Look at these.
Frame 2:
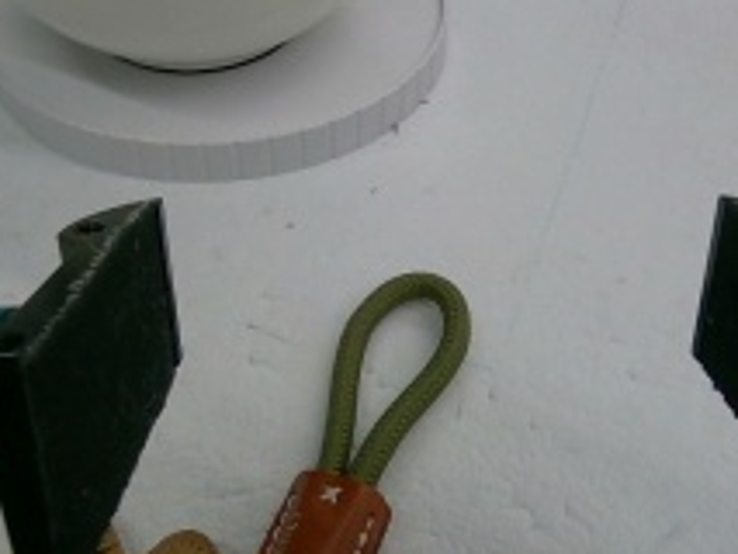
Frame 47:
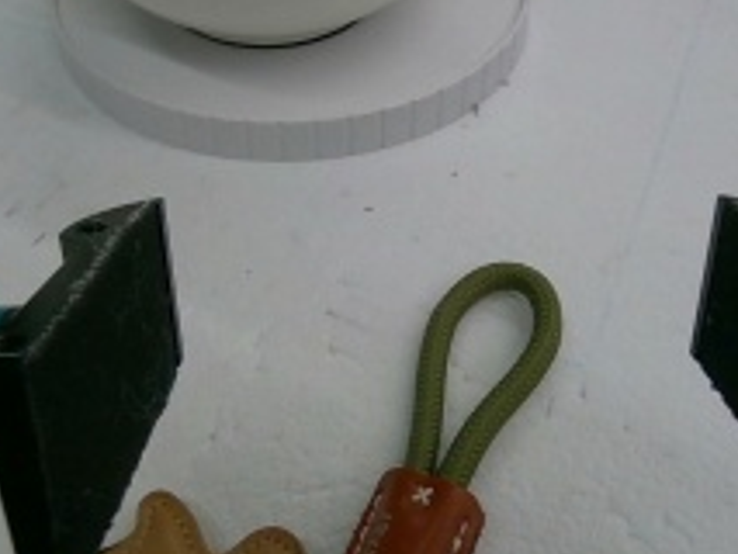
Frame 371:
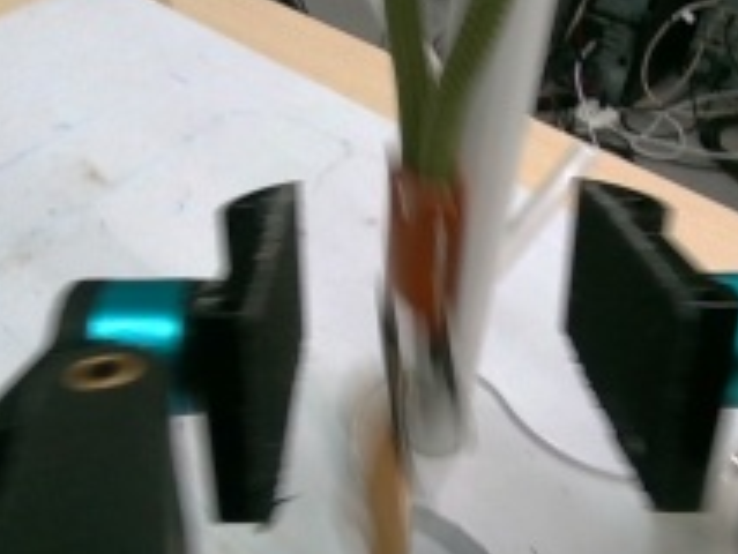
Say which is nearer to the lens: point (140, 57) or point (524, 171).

Point (524, 171).

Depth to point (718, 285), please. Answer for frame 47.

Around 103 millimetres.

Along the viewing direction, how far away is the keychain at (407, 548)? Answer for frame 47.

Around 140 millimetres.

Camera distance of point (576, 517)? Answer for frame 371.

Around 232 millimetres.

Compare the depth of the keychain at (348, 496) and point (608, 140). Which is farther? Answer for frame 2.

Point (608, 140).

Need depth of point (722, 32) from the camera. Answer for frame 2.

Around 299 millimetres.

